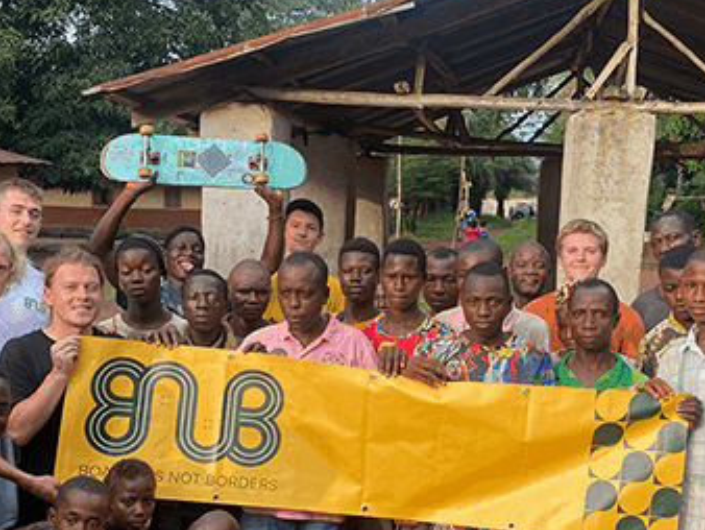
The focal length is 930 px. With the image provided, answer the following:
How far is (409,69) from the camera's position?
1003cm

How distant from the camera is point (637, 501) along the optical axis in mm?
3945

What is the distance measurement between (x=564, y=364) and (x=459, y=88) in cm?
871

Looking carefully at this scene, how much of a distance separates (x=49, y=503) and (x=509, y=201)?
1979 inches

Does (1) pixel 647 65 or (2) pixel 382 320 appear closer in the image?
(2) pixel 382 320

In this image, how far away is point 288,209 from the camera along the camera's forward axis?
21.4 feet

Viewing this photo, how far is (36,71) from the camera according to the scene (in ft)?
78.6

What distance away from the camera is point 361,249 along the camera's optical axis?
4.79 m

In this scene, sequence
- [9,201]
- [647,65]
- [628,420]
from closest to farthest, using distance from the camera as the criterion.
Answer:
[628,420] → [9,201] → [647,65]

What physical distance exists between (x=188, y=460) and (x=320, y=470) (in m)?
0.61

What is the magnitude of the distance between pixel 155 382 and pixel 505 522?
1.73 metres

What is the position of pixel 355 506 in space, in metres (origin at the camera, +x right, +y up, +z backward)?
(0.02, -1.11, -4.18)

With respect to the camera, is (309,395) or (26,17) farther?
(26,17)

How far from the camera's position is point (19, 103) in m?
24.5

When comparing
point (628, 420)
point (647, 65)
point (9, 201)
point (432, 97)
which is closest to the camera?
point (628, 420)

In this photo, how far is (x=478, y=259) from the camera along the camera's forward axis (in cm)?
487

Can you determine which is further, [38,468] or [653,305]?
[653,305]

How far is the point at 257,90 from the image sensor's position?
846 centimetres

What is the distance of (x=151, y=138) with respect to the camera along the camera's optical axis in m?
5.20

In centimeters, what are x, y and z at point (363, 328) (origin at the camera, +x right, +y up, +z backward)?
(6, -33, -469)

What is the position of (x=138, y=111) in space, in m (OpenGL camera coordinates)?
(-1.78, 1.27, -8.10)

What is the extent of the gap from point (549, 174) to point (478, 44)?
5.97 m

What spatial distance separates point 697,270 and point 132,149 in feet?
9.91
